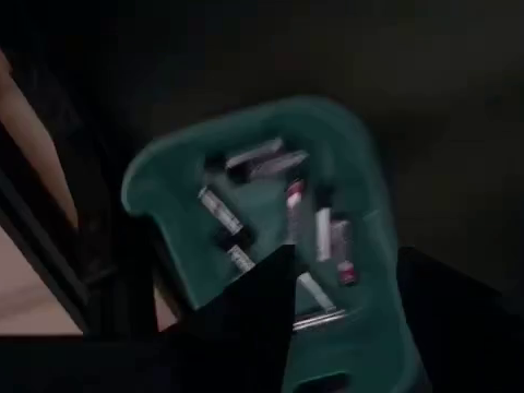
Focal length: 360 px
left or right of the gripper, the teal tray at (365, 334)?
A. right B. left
A.
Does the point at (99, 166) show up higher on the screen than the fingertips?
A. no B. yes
B.
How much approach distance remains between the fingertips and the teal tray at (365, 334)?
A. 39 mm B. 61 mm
B.
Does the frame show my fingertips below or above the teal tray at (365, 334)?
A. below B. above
B.
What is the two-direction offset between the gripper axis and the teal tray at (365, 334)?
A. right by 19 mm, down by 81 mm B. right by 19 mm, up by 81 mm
A.
